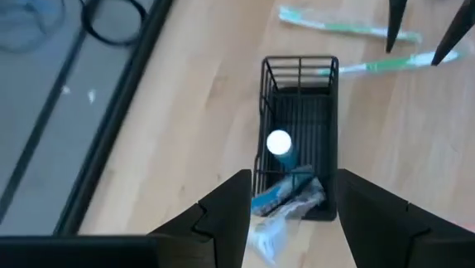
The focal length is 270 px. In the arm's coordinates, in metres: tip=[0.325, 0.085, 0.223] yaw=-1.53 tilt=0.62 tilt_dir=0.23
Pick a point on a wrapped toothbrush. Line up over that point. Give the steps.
Wrapped toothbrush: at (303, 202)
Where the gripper would land: (300, 194)
Offset right in the image ≈ 0.003 m
Offset up in the image ≈ -0.009 m
Image right, in the arm's axes = (cos(yaw), sin(yaw)) = (cos(-1.53), sin(-1.53)) = (0.041, -0.999)
Image up, in the arm's axes = (-sin(yaw), cos(yaw)) = (0.999, 0.041)
Move = offset right × image right + offset up × image up = 0.003 × (0.041, -0.999) + (-0.009) × (0.999, 0.041) = (-0.009, -0.003) m
Goal = tip + move = (0.325, 0.085) + (-0.009, -0.003) = (0.316, 0.082) m
Length of the move = √((-0.009)² + (-0.003)²) = 0.009 m
Lined up already (within 0.02 m)? 0.009 < 0.02, so yes
